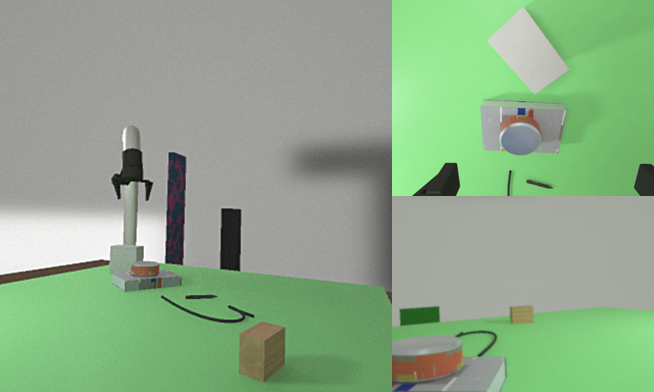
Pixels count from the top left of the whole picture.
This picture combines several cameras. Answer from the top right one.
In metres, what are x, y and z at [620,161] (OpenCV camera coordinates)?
(0.260, 0.170, 0.454)

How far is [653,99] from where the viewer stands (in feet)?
1.204

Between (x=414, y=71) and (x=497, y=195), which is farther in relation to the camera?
(x=497, y=195)

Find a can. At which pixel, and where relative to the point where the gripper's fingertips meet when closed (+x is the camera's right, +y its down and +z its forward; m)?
(520, 135), offset (-0.019, 0.030, 0.237)

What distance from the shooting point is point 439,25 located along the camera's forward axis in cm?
30.0

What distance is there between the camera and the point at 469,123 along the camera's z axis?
0.398 m

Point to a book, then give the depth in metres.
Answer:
[536,110], 0.346 metres

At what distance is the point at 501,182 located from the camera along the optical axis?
0.495 metres

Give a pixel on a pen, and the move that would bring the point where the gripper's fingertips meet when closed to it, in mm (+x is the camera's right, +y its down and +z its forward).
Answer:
[538,184], offset (32, 205, 392)

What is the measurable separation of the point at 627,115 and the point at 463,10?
39.8cm

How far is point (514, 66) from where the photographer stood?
0.763ft

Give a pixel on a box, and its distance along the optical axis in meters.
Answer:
(528,51), 0.223 meters

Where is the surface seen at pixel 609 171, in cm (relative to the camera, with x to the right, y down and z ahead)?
(24.0, 20.7, 47.3)

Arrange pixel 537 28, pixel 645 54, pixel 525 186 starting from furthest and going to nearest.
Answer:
pixel 525 186, pixel 645 54, pixel 537 28

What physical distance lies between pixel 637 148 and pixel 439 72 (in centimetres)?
50.1

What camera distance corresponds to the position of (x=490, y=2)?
0.283 m

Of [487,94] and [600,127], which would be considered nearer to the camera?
[487,94]

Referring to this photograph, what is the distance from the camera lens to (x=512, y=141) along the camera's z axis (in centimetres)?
33.9

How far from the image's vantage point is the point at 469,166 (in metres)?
0.465

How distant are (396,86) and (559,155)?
0.409 metres

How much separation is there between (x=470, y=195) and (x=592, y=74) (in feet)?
1.614
